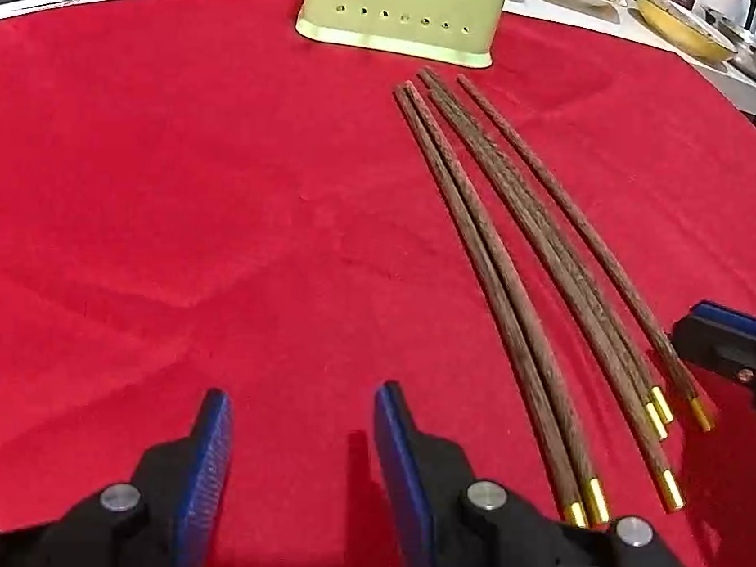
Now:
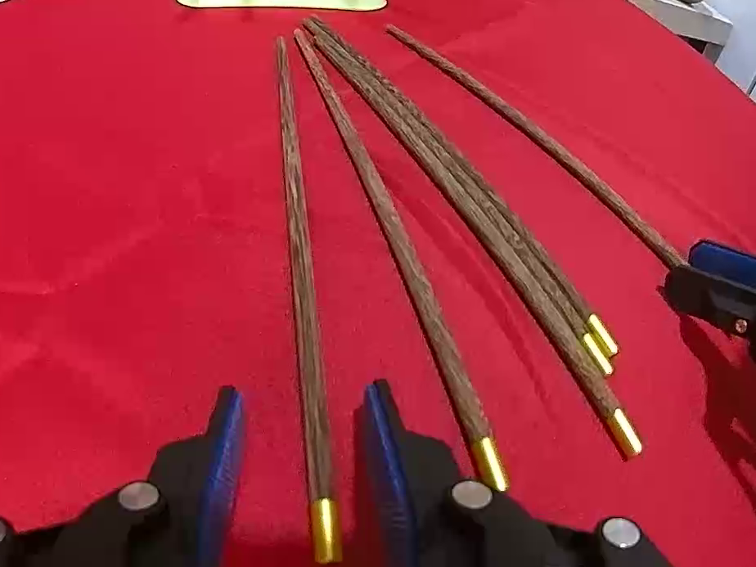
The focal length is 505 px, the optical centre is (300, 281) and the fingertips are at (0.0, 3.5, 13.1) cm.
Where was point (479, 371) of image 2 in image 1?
[564, 427]
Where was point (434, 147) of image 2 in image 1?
[536, 216]
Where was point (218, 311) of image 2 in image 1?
[344, 343]
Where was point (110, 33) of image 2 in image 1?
[236, 53]
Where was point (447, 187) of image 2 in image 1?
[546, 255]
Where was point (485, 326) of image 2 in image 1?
[570, 386]
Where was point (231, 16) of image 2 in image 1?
[349, 55]
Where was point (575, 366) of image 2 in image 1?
[638, 429]
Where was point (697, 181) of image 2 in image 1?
[747, 260]
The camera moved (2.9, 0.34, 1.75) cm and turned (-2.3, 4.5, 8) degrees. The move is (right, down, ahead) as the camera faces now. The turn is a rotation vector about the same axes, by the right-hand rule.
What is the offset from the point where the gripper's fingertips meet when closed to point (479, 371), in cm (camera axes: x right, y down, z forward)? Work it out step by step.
In image 1: (564, 427)
Lens distortion: too large to triangulate
Depth: about 14.3 cm
Right of the camera: about 5.4 cm
Down from the camera: about 2.7 cm
From the fingertips = (right, down, depth) - fingertips = (5.4, 2.7, 14.3) - (0.0, 3.5, 13.1) = (5.4, -0.8, 1.2) cm
If I closed now, would that point be between the fingertips? no
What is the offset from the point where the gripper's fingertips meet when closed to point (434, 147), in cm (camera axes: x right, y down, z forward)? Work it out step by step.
In image 1: (536, 216)
Lens distortion: too large to triangulate
Depth: about 20.1 cm
Right of the camera: about 5.6 cm
Down from the camera: about -5.6 cm
From the fingertips = (right, down, depth) - fingertips = (5.6, -5.6, 20.1) - (0.0, 3.5, 13.1) = (5.6, -9.1, 7.0) cm
If I closed now, would that point be between the fingertips? no
